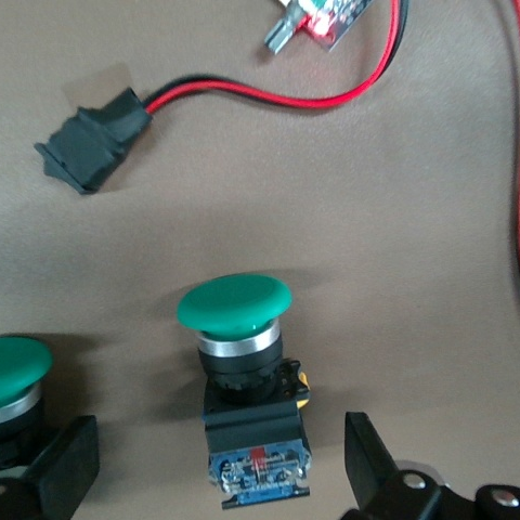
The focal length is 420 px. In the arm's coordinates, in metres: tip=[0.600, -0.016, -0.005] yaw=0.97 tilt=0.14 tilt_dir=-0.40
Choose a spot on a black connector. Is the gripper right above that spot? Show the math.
Black connector: at (96, 141)
Where the gripper would land: (224, 423)
Offset right in the image ≈ -0.037 m
Offset up in the image ≈ 0.107 m
Image right, in the arm's axes = (cos(yaw), sin(yaw)) = (cos(0.97), sin(0.97)) = (0.565, 0.825)
Image up, in the arm's axes = (-sin(yaw), cos(yaw)) = (-0.825, 0.565)
Move = offset right × image right + offset up × image up = -0.037 × (0.565, 0.825) + 0.107 × (-0.825, 0.565) = (-0.109, 0.030) m
Target = tip + move = (0.600, -0.016) + (-0.109, 0.030) = (0.491, 0.014) m
Distance to move = √((-0.109)² + 0.030²) = 0.113 m
Lined up (within 0.02 m)? 0.113 ≥ 0.02, so no
